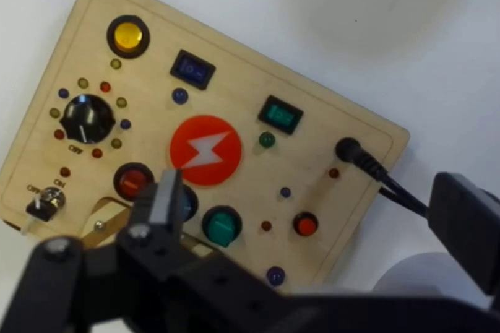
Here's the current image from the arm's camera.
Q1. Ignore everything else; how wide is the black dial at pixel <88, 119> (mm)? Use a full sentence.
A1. The estimated width of the black dial at pixel <88, 119> is 26 mm.

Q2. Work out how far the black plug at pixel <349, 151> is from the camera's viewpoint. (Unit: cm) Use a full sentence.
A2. Looking through the camera, the black plug at pixel <349, 151> is about 24.0 cm away.

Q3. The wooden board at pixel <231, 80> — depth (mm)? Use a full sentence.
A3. The camera is separated from the wooden board at pixel <231, 80> by 244 mm.

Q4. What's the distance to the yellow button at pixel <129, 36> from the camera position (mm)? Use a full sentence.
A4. The camera is separated from the yellow button at pixel <129, 36> by 238 mm.

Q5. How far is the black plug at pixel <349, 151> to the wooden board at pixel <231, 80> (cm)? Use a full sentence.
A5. A string stretched from the black plug at pixel <349, 151> to the wooden board at pixel <231, 80> would measure 7.3 cm.

